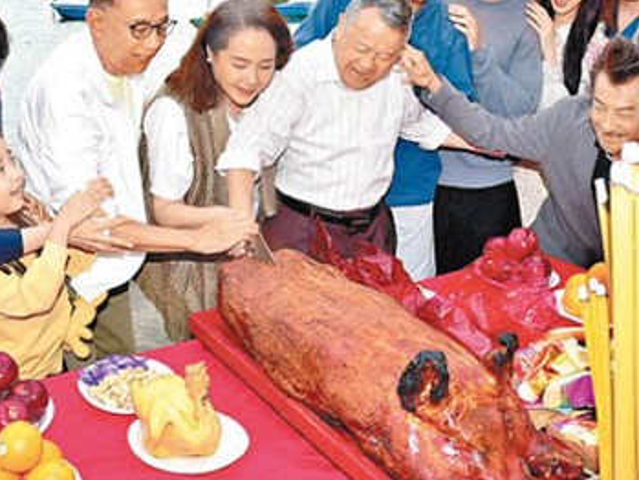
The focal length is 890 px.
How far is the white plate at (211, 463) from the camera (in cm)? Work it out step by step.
Opposite edges: (129, 449), (250, 439)
Physical span ~ 18.8 cm
Span in pixels = sqrt((250 - 129)**2 + (449 - 439)**2) = 121 px
Depth = focal length * physical span / span in pixels = 890 * 18.8 / 121 = 138.3 cm
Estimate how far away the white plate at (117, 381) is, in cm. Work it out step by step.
Opposite edges: (78, 373), (173, 373)
Physical span ~ 16.4 cm
Span in pixels = 173 - 78 = 95 px
Depth = focal length * physical span / span in pixels = 890 * 16.4 / 95 = 153.6 cm
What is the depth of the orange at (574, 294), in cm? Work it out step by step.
Opposite edges: (580, 272), (573, 319)
Physical span ~ 10.0 cm
Span in pixels = sqrt((580 - 573)**2 + (319 - 272)**2) = 48 px
Depth = focal length * physical span / span in pixels = 890 * 10.0 / 48 = 185.4 cm
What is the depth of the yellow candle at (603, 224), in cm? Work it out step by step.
Opposite edges: (599, 174), (602, 262)
Physical span ~ 7.7 cm
Span in pixels = sqrt((602 - 599)**2 + (262 - 174)**2) = 88 px
Depth = focal length * physical span / span in pixels = 890 * 7.7 / 88 = 77.9 cm
